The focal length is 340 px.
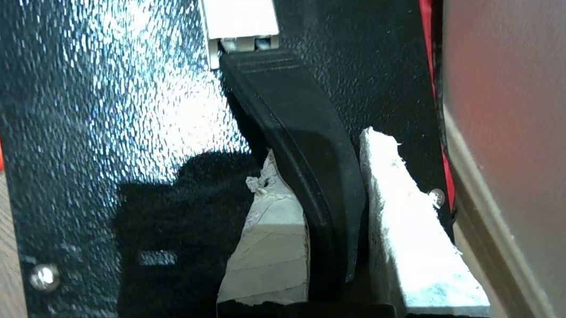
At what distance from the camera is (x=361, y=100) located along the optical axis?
0.422 ft

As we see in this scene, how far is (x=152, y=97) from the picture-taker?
0.388 feet

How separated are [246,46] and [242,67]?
0.013 m

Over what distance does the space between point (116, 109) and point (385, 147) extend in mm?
88

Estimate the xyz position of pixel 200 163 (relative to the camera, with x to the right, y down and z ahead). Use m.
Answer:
(-0.028, 0.002, 0.120)

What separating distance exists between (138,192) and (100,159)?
1.6 cm

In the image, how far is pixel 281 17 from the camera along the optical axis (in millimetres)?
126

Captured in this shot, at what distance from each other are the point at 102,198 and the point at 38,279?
29 mm

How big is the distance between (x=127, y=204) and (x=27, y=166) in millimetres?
30

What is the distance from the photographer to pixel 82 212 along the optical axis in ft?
0.369

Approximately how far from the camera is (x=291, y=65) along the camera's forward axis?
0.115m

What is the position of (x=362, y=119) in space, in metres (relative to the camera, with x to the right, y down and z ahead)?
(0.030, -0.015, 0.128)

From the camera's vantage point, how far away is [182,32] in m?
0.122

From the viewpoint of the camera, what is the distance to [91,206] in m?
0.113

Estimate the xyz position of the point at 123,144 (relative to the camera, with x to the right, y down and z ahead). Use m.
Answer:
(-0.052, -0.005, 0.116)

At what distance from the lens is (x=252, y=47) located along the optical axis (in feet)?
0.398

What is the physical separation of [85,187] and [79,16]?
0.056 meters

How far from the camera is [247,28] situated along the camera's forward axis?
4.76 inches
